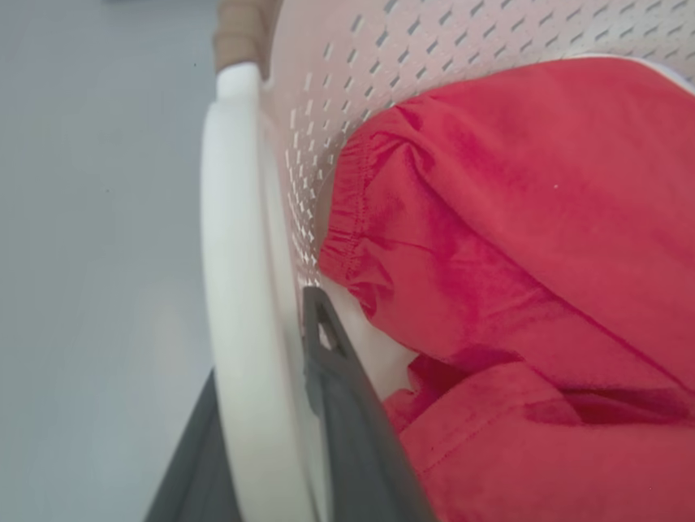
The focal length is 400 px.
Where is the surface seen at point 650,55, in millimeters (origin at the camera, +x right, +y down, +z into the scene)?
(129, -87, 178)

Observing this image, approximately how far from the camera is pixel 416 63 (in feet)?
0.496

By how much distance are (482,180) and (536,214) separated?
2.2 cm

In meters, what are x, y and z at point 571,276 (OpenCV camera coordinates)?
(0.078, 0.005, 0.151)

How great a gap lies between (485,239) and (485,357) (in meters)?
0.044

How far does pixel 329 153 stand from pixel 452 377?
0.338 ft

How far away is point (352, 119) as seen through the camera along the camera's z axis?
154 mm

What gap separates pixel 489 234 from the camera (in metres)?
0.152

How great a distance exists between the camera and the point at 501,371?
153mm

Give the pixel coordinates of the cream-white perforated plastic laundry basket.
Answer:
[424,23]

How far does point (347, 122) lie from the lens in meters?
0.154

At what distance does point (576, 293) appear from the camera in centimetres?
15.1

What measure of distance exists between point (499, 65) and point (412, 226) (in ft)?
0.254

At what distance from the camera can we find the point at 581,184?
0.153 m

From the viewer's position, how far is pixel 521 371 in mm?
153
